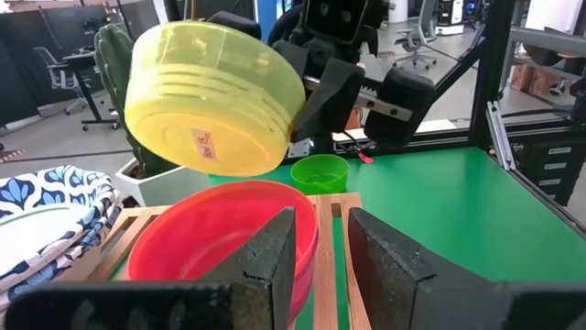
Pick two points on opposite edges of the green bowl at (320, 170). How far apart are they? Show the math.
Real size ≈ 12.1 cm
Edges: (291, 175), (347, 173)
Apparent size = sqrt((347 - 291)^2 + (175 - 173)^2) = 56 px
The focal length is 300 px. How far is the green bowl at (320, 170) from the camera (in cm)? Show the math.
Depth = focal length * real size / apparent size = 300 * 12.1 / 56 = 64.8 cm
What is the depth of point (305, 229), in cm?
19.3
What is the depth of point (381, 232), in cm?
8.2
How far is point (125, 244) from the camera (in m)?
0.280
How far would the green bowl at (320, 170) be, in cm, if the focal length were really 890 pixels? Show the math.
Depth = focal length * real size / apparent size = 890 * 12.1 / 56 = 192.3 cm
